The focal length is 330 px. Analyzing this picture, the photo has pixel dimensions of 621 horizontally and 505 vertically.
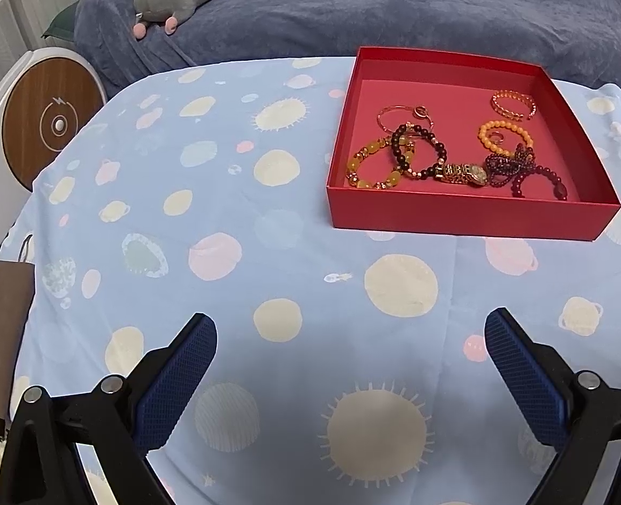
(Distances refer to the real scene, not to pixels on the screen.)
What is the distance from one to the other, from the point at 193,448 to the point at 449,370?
7.09 inches

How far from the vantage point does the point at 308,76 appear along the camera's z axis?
1.348 ft

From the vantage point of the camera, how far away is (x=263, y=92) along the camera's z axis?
1.327ft

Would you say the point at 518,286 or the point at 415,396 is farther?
the point at 518,286

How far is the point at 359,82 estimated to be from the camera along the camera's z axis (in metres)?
0.353

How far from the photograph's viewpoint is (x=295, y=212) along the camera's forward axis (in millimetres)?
283

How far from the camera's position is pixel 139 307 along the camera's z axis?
0.835ft

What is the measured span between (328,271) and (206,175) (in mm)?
172

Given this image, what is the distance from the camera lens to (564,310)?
0.194 metres

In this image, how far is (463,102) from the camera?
0.336 meters

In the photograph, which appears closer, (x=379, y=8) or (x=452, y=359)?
(x=452, y=359)

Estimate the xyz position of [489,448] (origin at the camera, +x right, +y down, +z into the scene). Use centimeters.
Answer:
(10.7, 12.8, 16.1)

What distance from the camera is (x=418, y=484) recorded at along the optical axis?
0.159 metres

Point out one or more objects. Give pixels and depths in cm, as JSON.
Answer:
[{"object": "gold watch", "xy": [465, 174], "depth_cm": 26.2}, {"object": "shallow red box", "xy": [471, 210], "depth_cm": 21.8}]

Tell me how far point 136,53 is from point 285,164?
94.4 cm

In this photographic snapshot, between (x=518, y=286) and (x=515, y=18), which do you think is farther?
(x=515, y=18)

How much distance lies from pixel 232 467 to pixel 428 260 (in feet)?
0.670

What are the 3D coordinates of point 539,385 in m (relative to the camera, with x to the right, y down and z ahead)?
(0.058, 0.037, 0.066)
